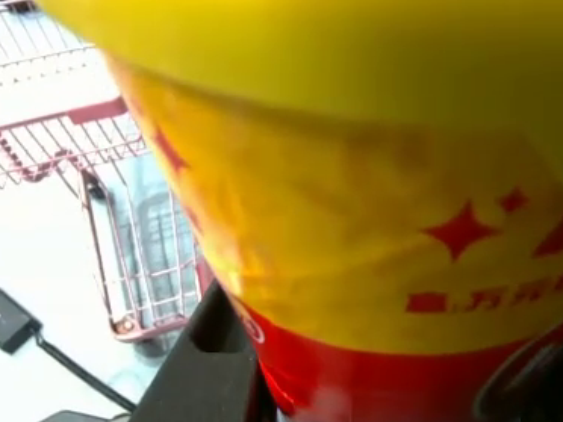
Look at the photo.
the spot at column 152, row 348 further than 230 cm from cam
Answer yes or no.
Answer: no
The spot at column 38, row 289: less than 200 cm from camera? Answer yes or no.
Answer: yes
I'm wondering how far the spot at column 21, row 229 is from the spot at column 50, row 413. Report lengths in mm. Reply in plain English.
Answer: A string stretched from the spot at column 50, row 413 to the spot at column 21, row 229 would measure 551 mm.
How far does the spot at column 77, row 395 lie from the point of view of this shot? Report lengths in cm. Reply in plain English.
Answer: From the viewpoint of this photo, the spot at column 77, row 395 is 113.8 cm away.
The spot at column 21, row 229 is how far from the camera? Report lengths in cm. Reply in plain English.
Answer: From where the picture was taken, the spot at column 21, row 229 is about 146.0 cm away.
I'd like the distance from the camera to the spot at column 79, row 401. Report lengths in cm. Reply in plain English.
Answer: Seen from the camera, the spot at column 79, row 401 lies at a depth of 113.0 cm.
